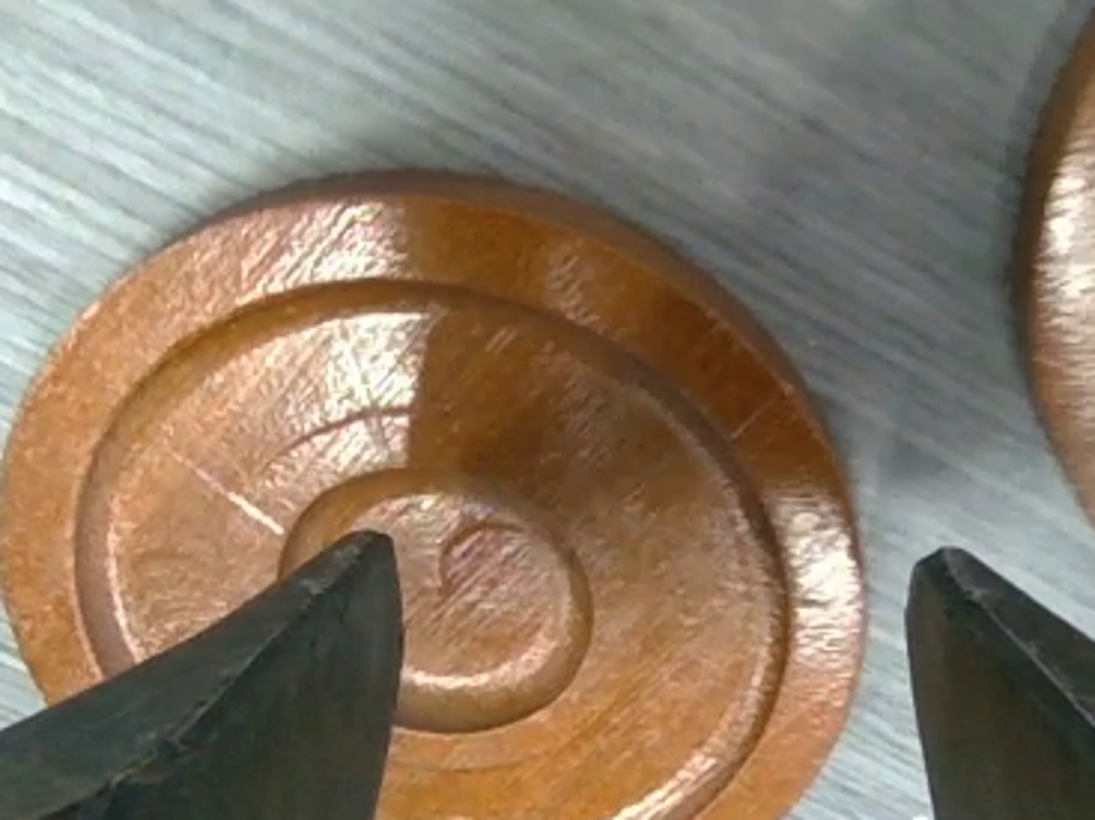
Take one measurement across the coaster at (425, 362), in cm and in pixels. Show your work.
True size ≈ 10.6 cm
Edges: (104, 296), (807, 786)
Size in the image = √((807 - 104)² + (786 - 296)²) = 857 px
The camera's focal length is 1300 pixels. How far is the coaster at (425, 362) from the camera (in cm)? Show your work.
Distance from the camera = focal length × true size / size in the image = 1300 × 10.6 / 857 = 16.1 cm
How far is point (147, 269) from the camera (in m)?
0.145
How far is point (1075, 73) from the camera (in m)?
0.136
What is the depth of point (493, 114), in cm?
14.4
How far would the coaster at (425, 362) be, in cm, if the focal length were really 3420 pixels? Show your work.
Distance from the camera = focal length × true size / size in the image = 3420 × 10.6 / 857 = 42.3 cm
